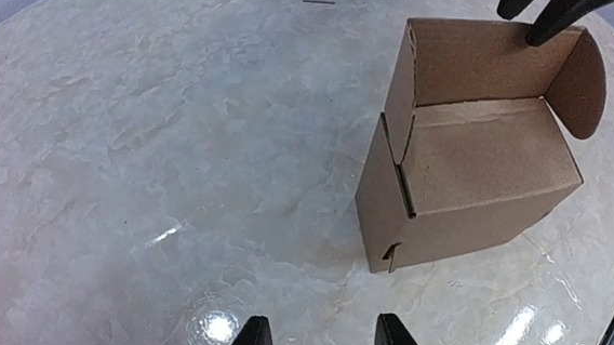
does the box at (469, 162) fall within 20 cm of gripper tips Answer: Yes
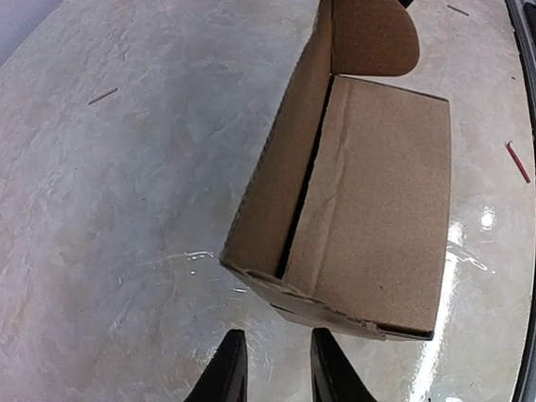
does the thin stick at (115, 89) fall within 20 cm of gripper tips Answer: No
